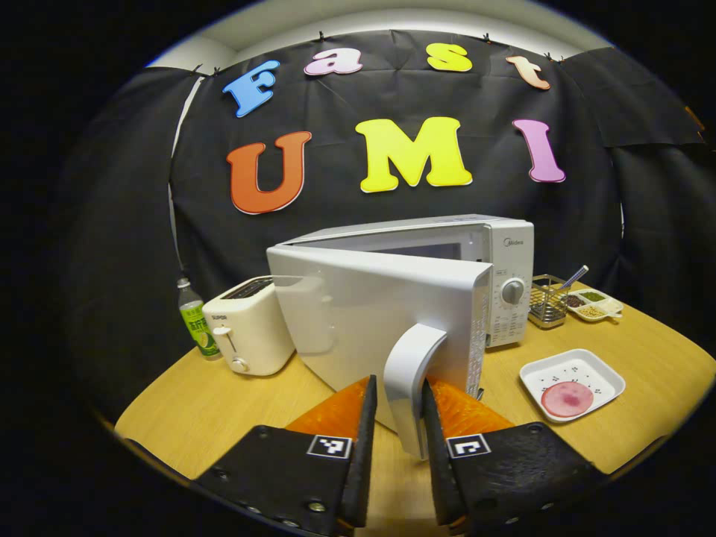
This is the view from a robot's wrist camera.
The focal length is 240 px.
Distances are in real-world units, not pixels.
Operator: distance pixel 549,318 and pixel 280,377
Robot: That's roughly 51.4 cm.
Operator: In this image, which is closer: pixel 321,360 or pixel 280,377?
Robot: Pixel 321,360, it seems.
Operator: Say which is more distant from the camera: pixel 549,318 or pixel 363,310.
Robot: Pixel 549,318 lies farther out.
